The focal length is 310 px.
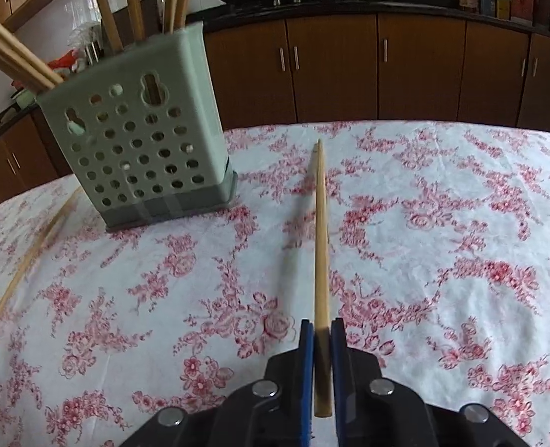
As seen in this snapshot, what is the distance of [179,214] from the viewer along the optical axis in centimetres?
24.4

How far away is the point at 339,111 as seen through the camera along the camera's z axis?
4.320ft

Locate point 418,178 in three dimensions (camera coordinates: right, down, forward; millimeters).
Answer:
(119, -41, 236)

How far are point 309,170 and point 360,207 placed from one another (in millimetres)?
67

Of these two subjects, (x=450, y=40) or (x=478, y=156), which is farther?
(x=450, y=40)

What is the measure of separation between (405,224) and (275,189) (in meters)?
0.109

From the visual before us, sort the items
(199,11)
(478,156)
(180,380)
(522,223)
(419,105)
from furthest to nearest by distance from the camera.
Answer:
(199,11), (419,105), (478,156), (522,223), (180,380)

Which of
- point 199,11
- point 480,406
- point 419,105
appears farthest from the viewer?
point 199,11

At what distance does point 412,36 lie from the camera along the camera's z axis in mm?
1027

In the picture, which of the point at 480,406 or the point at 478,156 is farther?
the point at 478,156

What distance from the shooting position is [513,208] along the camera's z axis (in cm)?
19.1

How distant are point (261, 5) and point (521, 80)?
1.312 meters

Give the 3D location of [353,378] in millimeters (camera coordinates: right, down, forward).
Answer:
(22, 45, 79)

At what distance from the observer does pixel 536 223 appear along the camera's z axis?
17.4 cm

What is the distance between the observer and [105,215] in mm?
246

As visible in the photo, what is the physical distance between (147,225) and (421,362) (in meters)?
0.230

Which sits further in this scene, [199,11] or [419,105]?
[199,11]

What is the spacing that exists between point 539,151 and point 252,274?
351mm

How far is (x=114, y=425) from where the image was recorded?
0.122 metres

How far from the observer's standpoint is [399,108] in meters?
1.270

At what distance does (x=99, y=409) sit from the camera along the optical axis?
5.10 inches

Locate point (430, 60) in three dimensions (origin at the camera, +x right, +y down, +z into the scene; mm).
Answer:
(645, -746, 1086)

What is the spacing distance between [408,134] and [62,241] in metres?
0.381
